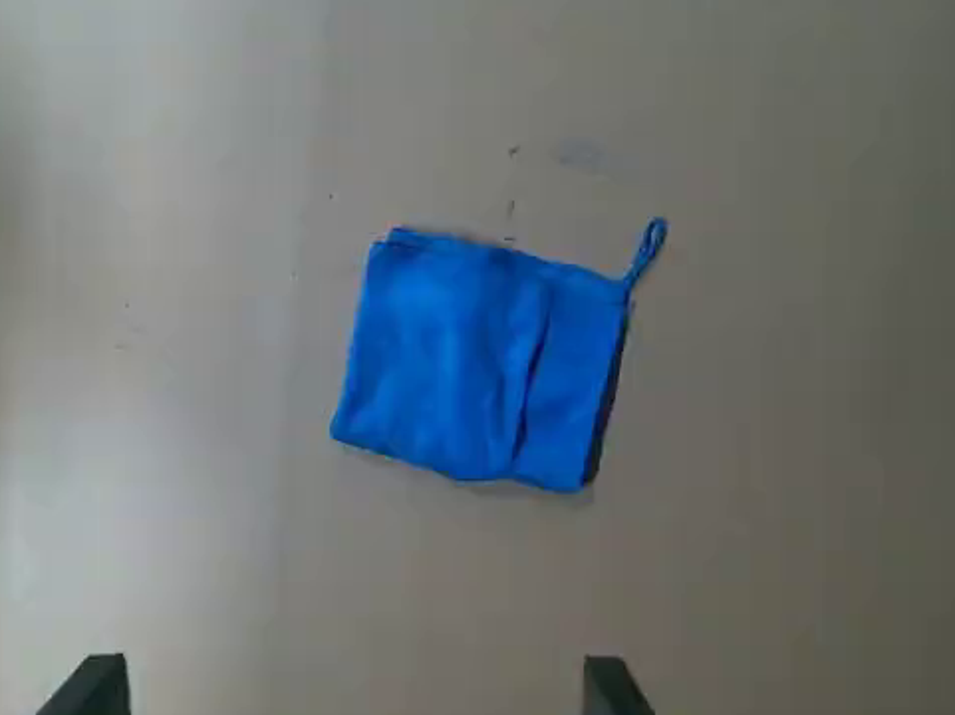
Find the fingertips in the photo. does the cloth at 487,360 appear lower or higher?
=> Higher
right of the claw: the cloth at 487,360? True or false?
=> True
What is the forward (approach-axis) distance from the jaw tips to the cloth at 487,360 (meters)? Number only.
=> 0.346
